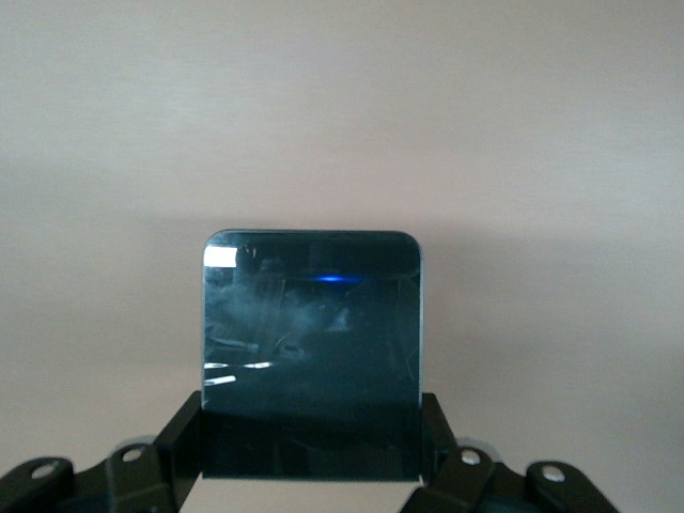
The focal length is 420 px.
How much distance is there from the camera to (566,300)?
237 mm

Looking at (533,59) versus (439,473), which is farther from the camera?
(533,59)

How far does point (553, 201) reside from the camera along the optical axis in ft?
0.74

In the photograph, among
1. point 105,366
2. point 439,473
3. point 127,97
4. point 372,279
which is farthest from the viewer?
point 105,366

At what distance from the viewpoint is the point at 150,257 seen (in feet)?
0.74

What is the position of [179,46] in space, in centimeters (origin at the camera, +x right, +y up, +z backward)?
(-8.3, 10.7, -20.6)

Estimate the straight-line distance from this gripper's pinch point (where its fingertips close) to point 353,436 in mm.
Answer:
30

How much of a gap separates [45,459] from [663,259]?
0.966 feet

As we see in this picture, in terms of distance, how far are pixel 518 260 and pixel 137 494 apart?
0.21 metres

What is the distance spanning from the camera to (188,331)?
234mm

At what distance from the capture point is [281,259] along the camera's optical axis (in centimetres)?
14.0

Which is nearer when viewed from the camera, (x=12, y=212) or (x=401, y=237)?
(x=401, y=237)

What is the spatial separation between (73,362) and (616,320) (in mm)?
315

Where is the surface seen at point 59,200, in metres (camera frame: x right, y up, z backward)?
(-0.152, 0.031, -0.219)

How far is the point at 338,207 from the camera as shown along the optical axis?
8.80 inches

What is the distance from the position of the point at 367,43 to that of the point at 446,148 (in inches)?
2.63

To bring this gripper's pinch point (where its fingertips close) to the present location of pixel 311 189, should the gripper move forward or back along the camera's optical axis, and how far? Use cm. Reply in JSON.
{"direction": "forward", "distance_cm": 5.8}

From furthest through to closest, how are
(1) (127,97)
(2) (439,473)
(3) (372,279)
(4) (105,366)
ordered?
(4) (105,366) → (1) (127,97) → (3) (372,279) → (2) (439,473)

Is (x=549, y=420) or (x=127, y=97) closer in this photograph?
(x=127, y=97)

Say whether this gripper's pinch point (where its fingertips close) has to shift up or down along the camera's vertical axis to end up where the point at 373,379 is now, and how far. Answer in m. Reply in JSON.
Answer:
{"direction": "up", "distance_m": 0.019}

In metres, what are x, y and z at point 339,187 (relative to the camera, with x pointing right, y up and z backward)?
(-0.003, 0.038, -0.222)

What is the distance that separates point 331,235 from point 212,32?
13.9 cm

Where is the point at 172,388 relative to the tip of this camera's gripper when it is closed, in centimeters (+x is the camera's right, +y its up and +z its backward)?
(-9.0, -1.6, -7.6)

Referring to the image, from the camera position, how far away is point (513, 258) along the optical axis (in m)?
0.23

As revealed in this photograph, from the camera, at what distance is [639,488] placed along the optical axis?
26.1cm

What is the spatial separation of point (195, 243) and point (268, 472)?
0.433 feet

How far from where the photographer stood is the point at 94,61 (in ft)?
0.68
